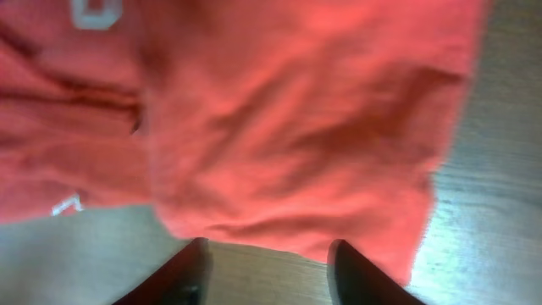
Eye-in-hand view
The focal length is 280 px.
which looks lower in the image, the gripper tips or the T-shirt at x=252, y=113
The gripper tips are lower in the image.
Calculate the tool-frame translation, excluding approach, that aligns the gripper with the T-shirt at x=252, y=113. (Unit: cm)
The sideways and vertical offset from the gripper's axis to the T-shirt at x=252, y=113 is 1.0 centimetres to the left and 2.1 centimetres up.
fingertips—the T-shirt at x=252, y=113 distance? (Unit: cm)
Distance from the claw tips to the T-shirt at x=252, y=113 is estimated at 9.7 centimetres.
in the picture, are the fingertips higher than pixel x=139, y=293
Yes.
